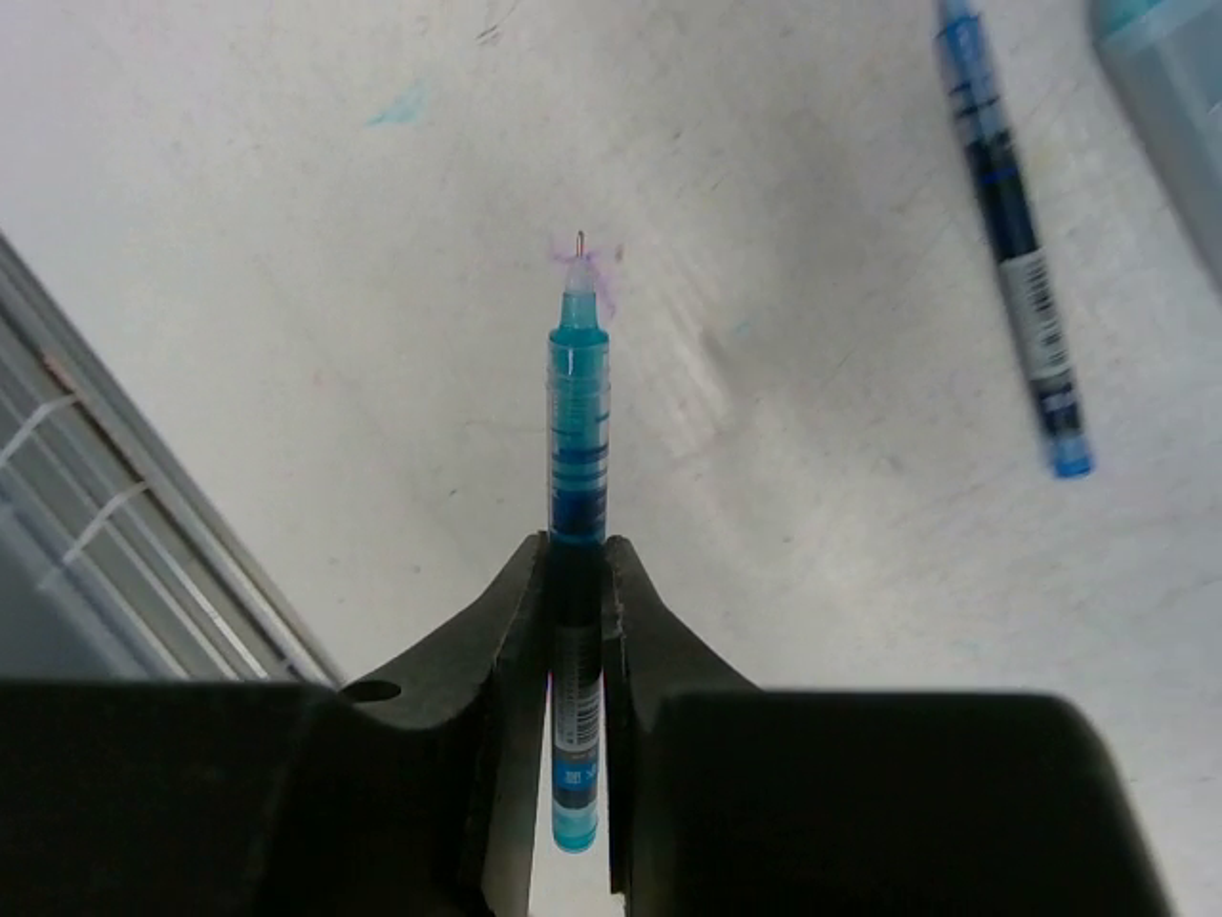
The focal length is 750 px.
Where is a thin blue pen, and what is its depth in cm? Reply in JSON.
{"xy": [579, 392], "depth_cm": 11.5}
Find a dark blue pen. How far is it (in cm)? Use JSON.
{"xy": [965, 56], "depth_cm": 16.1}
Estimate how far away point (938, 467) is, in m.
0.204
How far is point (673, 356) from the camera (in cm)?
21.6
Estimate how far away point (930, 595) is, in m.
0.218
